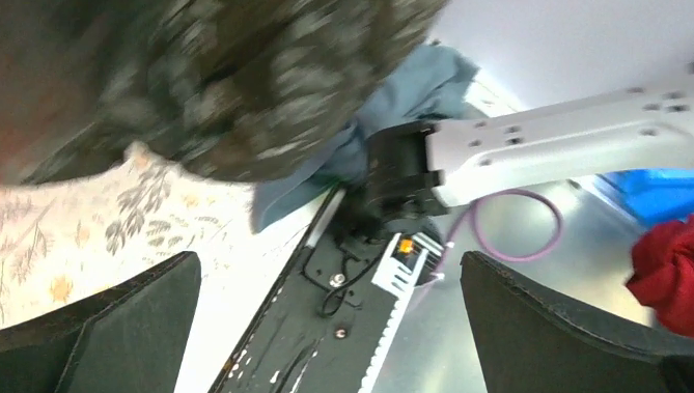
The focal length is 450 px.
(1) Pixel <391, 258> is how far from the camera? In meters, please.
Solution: 0.501m
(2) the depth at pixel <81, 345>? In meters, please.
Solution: 0.078m
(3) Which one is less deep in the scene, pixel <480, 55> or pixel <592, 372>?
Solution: Pixel <592, 372>
